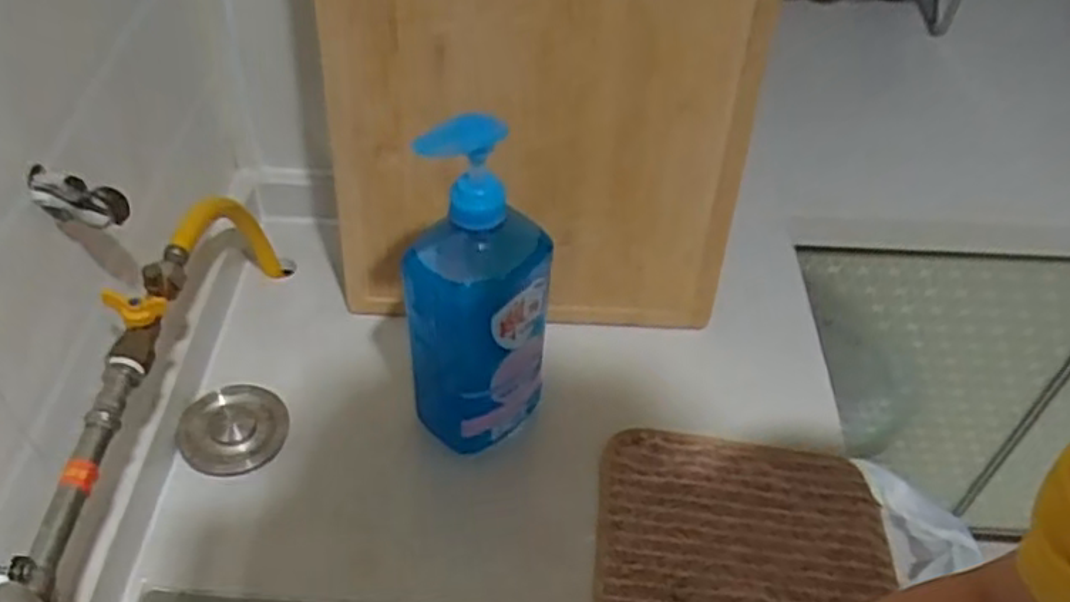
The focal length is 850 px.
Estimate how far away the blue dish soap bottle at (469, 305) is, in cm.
59.6
